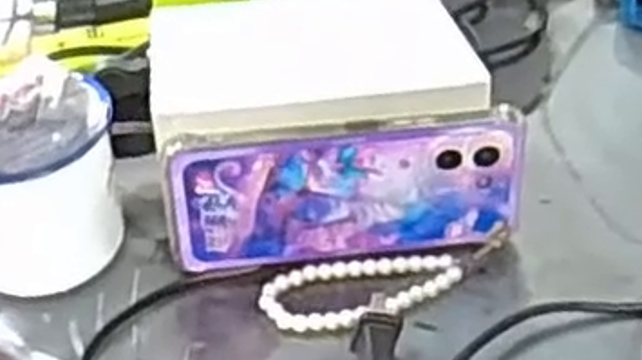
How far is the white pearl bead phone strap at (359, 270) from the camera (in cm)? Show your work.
Opposite edges: (258, 297), (462, 278)
Real size parallel to the image plane ≈ 9.7 cm
Size in the image = sqrt((462 - 258)^2 + (297 - 278)^2) = 205 px
Focal length ≈ 1190 px
Distance = focal length * real size / size in the image = 1190 * 9.7 / 205 = 56.3 cm
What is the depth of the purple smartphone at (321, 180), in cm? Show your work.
Opposite edges: (168, 214), (520, 171)
Real size parallel to the image plane ≈ 16.9 cm
Size in the image = sqrt((520 - 168)^2 + (214 - 171)^2) = 355 px
Distance = focal length * real size / size in the image = 1190 * 16.9 / 355 = 56.7 cm
